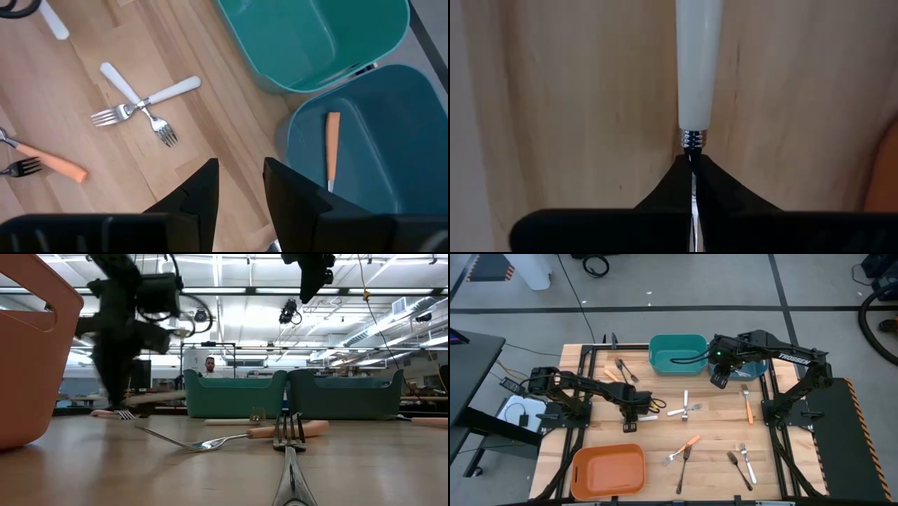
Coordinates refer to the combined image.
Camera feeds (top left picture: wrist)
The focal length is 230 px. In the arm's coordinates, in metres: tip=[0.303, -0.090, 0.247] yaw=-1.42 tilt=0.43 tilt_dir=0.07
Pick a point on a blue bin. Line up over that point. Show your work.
Blue bin: pixel (392, 133)
Where the gripper would land: (223, 149)
Error right in the image ≈ 0.252 m
Error up in the image ≈ 0.024 m
Image right, in the arm's axes = (cos(yaw), sin(yaw)) = (cos(-1.42), sin(-1.42)) = (0.150, -0.989)
Image up, in the arm's axes = (-sin(yaw), cos(yaw)) = (0.989, 0.150)
Move = error right * image right + error up * image up = 0.252 * (0.150, -0.989) + 0.024 * (0.989, 0.150) = (0.062, -0.246) m
Target = tip + move = (0.303, -0.090) + (0.062, -0.246) = (0.365, -0.336) m
Distance to move = sqrt(0.062^2 + (-0.246)^2) = 0.254 m
Lined up before the move (within 0.02 m)? 0.254 >= 0.02, so no
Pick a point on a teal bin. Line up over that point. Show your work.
Teal bin: pixel (308, 35)
Where the gripper would land: (223, 149)
Error right in the image ≈ 0.141 m
Error up in the image ≈ 0.187 m
Image right, in the arm's axes = (cos(yaw), sin(yaw)) = (cos(-1.42), sin(-1.42)) = (0.150, -0.989)
Image up, in the arm's axes = (-sin(yaw), cos(yaw)) = (0.989, 0.150)
Move = error right * image right + error up * image up = 0.141 * (0.150, -0.989) + 0.187 * (0.989, 0.150) = (0.206, -0.111) m
Target = tip + move = (0.303, -0.090) + (0.206, -0.111) = (0.509, -0.201) m
Distance to move = sqrt(0.206^2 + (-0.111)^2) = 0.234 m
Lined up before the move (within 0.02 m)? 0.234 >= 0.02, so no
